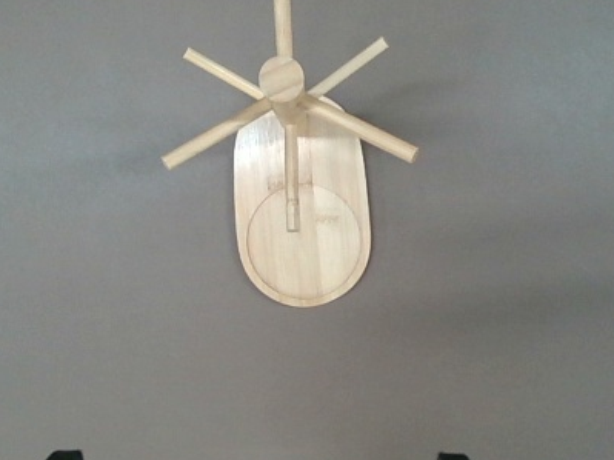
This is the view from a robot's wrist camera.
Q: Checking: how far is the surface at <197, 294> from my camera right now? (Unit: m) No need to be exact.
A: 0.63
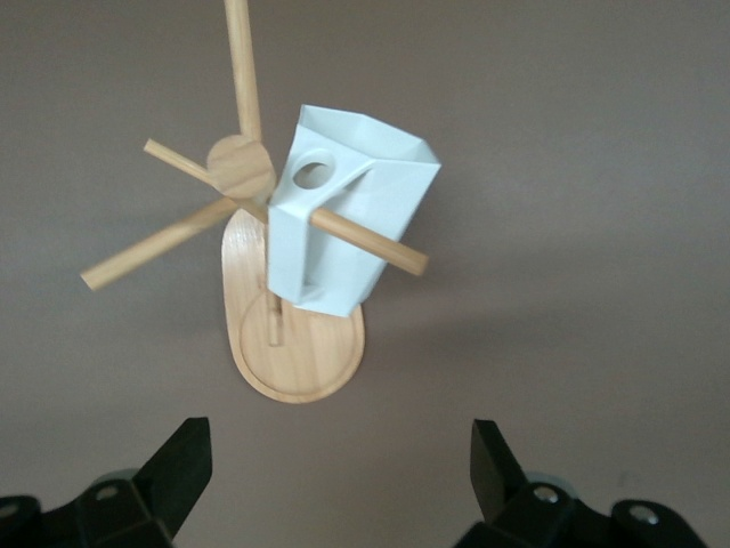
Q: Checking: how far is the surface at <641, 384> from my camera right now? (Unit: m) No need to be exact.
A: 0.52
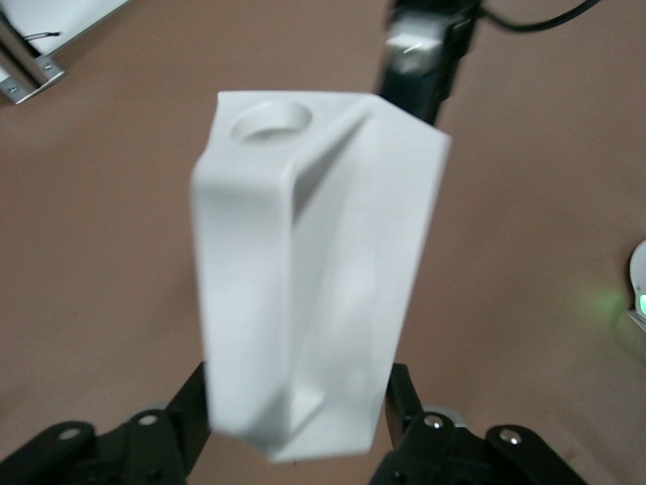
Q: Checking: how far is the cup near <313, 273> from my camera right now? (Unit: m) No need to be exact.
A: 0.15
